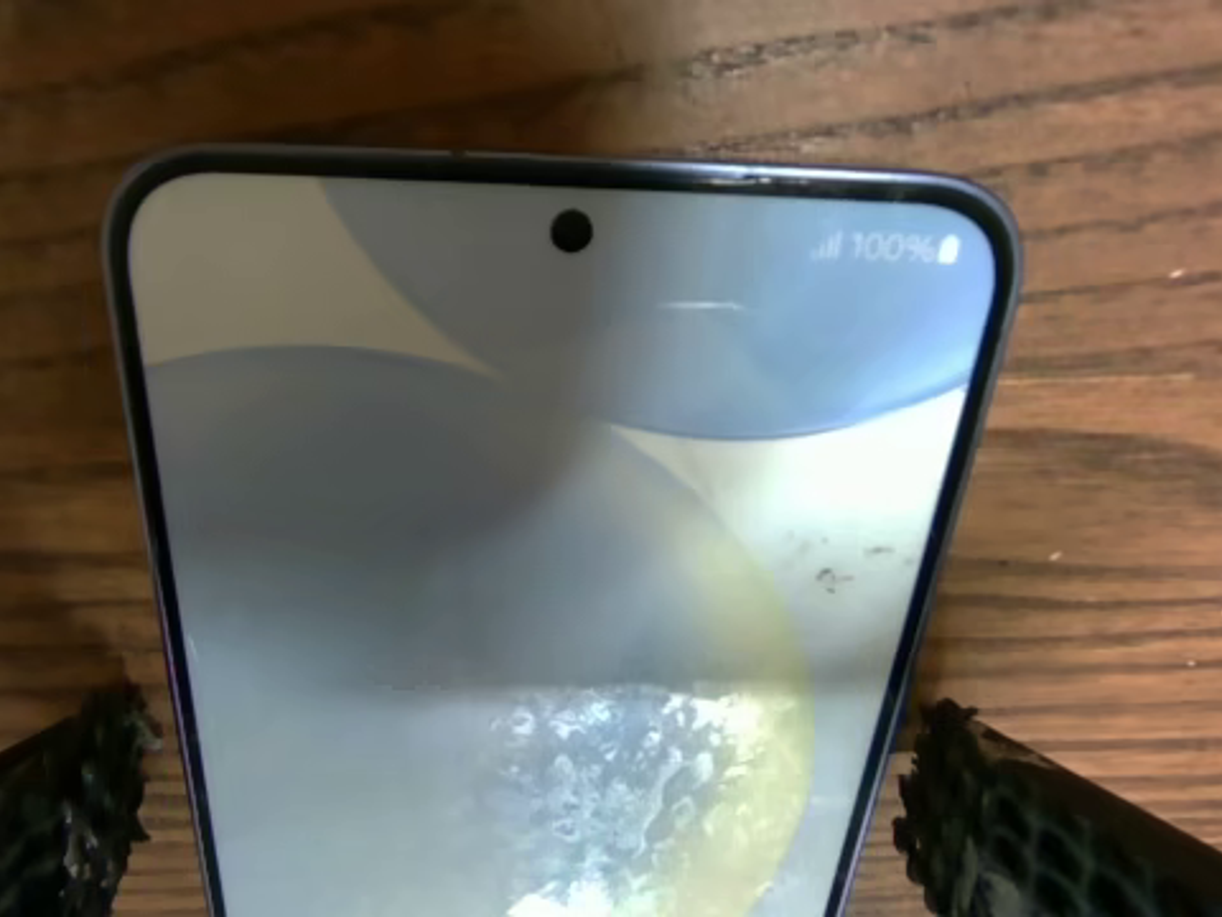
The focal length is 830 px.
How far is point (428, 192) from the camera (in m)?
0.071
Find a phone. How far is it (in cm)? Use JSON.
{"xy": [556, 398], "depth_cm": 7.8}
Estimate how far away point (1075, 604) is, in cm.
9.3
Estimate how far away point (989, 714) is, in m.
0.099
